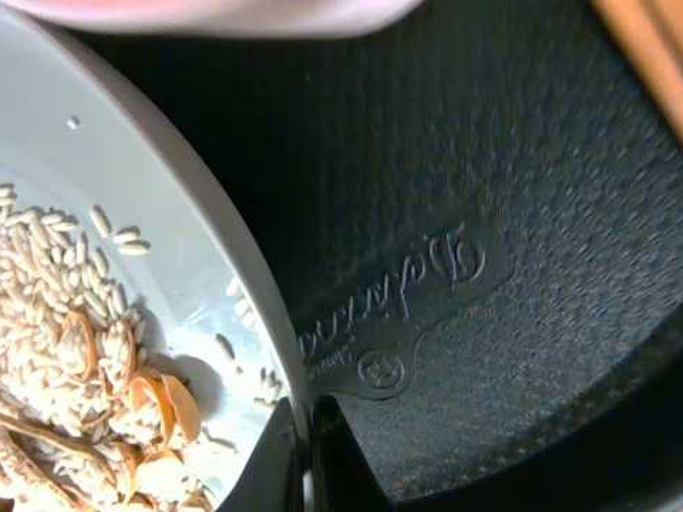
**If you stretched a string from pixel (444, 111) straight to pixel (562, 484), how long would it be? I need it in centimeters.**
11cm

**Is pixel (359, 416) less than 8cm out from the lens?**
No

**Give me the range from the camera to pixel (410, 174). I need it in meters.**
0.12m

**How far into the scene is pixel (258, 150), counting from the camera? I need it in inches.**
5in

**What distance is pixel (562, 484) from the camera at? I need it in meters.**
0.13m

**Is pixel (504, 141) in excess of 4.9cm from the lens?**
Yes

